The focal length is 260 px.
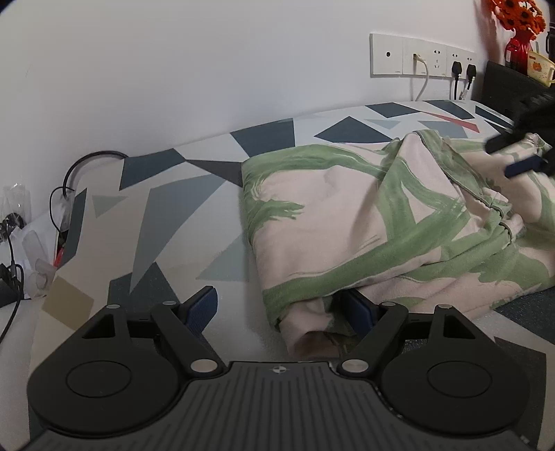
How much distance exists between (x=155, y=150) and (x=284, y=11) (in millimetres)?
313

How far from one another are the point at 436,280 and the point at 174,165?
34.2 centimetres

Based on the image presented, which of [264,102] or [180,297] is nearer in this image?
[180,297]

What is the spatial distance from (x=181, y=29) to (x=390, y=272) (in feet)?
1.33

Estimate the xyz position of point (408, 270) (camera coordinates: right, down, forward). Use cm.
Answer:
(7.4, 2.4, 13.5)

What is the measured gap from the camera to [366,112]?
422 millimetres

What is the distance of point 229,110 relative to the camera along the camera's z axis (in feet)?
1.27

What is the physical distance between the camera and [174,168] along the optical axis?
1.101 feet

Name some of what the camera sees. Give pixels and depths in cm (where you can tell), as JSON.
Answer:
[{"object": "yellow mug", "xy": [539, 68]}, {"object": "white wall", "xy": [173, 69], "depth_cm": 31.4}]

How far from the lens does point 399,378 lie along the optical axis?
2.02 inches

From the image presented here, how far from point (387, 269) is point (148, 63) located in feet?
1.32

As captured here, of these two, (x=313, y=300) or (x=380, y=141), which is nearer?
(x=313, y=300)

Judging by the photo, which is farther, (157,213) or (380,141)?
(380,141)

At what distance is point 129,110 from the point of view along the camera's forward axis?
0.33 m

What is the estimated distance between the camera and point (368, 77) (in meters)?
0.42

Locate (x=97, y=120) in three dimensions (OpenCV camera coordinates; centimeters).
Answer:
(-28.9, -17.1, 31.0)

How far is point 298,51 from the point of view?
0.36m

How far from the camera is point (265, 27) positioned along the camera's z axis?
315mm
